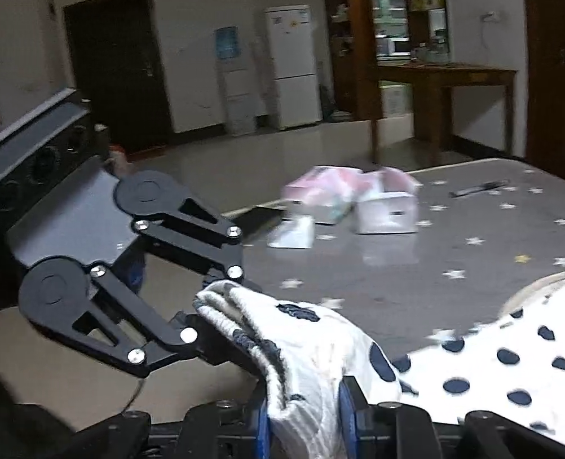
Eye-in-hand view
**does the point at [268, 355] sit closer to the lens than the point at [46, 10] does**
Yes.

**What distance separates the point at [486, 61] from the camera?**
2.71 m.

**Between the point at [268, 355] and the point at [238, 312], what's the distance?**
0.03 m.

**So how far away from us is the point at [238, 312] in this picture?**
0.20 m.

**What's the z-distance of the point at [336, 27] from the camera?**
4.82 m.

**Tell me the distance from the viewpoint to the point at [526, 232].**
0.57 m.

